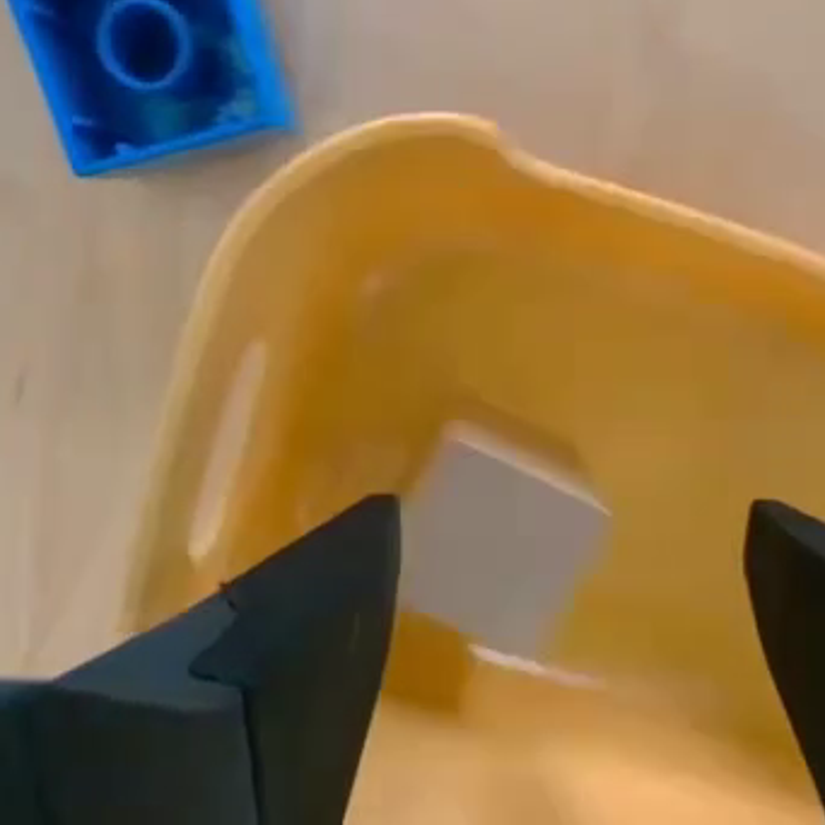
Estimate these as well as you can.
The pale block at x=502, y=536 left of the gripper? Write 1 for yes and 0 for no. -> 1
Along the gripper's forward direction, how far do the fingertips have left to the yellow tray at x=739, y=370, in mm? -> 54 millimetres
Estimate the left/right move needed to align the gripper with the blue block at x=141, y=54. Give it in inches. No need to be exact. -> Left 3 inches
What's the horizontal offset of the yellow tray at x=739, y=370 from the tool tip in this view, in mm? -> Right 37 millimetres
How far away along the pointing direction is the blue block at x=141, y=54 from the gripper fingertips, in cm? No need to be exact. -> 4 centimetres
